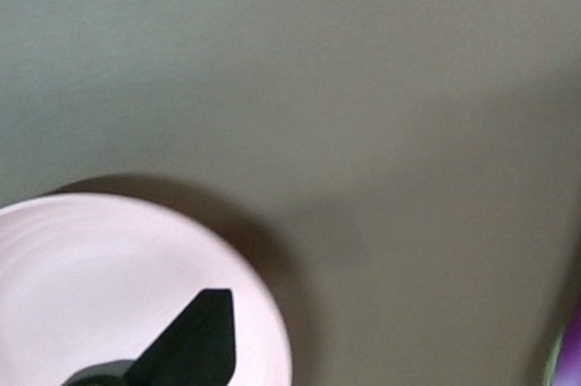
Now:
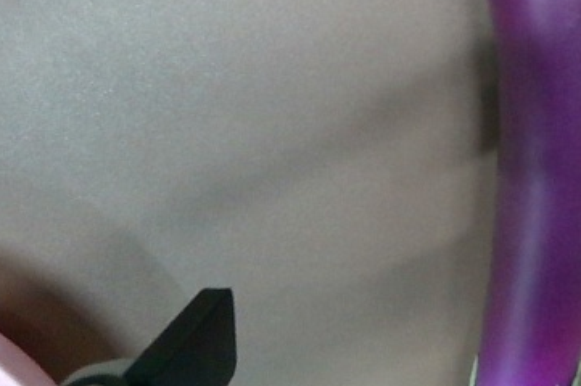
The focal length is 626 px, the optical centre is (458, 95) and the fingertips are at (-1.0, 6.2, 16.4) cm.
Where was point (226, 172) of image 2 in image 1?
[421, 177]
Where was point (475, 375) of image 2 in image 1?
[559, 348]
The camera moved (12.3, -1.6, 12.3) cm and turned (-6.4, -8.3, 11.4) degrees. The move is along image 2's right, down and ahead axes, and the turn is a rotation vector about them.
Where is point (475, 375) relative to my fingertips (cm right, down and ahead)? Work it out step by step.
Same point in image 1: (559, 348)
Lens distortion: small
Without the rotation = (559, 348) rotated by (6.4, 8.3, -11.4) degrees = (691, 245)
Disparity in x = 691 - 475 = 216 px
Pixels from centre = 691 - 458 = 233 px
Depth = (focal length × move right - pixels from centre × move ahead) / disparity = (626 × 12.3 - 233 × 12.3) / 216 = (7699.8 - 2865.9) / 216 = 4833.9 / 216 = 22.4 cm
Right of the camera = (x - centre x) × depth / focal length = (475 - 458) × 22.4 / 626 = 0.6 cm
Down from the camera = (y - centre y) × depth / focal length = (375 - 95) × 22.4 / 626 = 10.0 cm
From the fingertips = (right, down, depth) - fingertips = (0.6, 10.0, 22.4) - (-1.0, 6.2, 16.4) = (1.6, 3.8, 6.0) cm
Is that point where the fingertips would close? no
